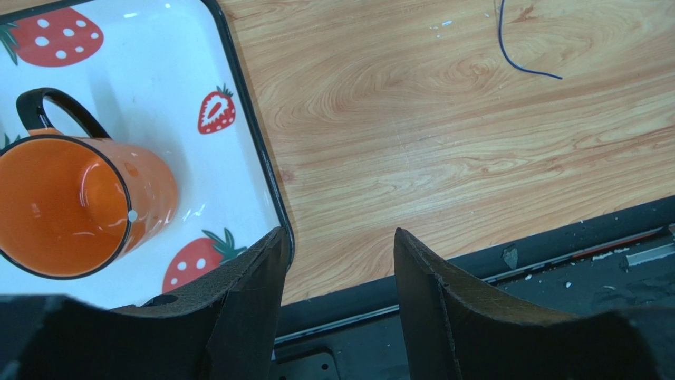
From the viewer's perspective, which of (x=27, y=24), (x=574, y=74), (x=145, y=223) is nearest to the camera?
(x=145, y=223)

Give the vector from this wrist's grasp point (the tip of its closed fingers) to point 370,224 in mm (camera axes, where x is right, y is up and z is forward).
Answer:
(27, -10, 168)

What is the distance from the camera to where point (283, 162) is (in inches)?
11.96

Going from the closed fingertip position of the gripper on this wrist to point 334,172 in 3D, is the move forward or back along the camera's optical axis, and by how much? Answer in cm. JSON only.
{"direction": "forward", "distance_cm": 16.0}

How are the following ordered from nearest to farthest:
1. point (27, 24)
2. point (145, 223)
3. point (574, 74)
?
point (145, 223) → point (27, 24) → point (574, 74)

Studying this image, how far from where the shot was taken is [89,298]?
0.30 meters

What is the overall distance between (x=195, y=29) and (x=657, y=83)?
1.406ft

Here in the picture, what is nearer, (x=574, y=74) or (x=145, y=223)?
(x=145, y=223)

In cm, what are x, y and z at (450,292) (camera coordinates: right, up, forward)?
(2.5, -2.3, 7.9)

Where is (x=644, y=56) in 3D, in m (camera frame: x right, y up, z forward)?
(0.288, 0.130, 0.323)

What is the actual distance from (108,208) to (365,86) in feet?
0.79

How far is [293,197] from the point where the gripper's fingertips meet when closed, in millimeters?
165

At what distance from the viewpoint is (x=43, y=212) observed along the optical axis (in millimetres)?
240

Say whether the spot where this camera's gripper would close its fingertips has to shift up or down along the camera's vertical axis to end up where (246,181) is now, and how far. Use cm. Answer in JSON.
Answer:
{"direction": "up", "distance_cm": 2.9}

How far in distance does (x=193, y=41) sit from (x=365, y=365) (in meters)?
0.33

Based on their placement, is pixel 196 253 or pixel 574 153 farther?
pixel 574 153

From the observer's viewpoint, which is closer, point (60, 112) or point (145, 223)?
point (145, 223)

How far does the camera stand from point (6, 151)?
0.20 meters

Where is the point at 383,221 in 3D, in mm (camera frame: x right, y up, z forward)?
(38, -27, 318)

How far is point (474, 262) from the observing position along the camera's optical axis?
34.1cm

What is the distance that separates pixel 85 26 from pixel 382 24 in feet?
0.80

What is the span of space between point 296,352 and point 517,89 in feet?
1.05

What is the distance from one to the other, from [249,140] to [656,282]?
42.7 centimetres

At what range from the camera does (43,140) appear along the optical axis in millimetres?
202

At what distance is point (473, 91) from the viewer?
31.2 centimetres

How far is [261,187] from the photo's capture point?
11.66 inches

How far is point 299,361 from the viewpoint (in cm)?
31.7
